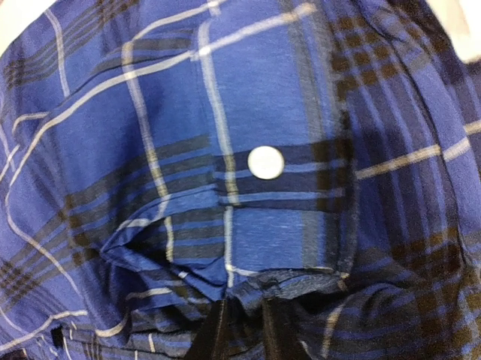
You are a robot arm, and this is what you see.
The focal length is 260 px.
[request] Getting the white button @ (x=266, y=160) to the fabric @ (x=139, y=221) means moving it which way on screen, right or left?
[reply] left
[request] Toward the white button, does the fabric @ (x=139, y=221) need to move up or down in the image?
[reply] up
